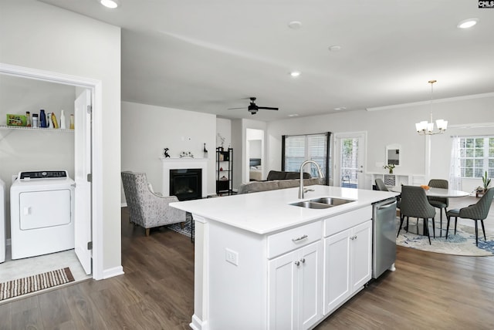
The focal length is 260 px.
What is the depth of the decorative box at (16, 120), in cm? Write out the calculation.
Edge pixels: (6, 119), (26, 120)
Physical size: about 27.9 cm
Size in pixels = sqrt((26 - 6)^2 + (120 - 119)^2) = 20 px
Distance from the camera = focal length * physical size / size in pixels = 260 * 27.9 / 20 = 362.7 cm
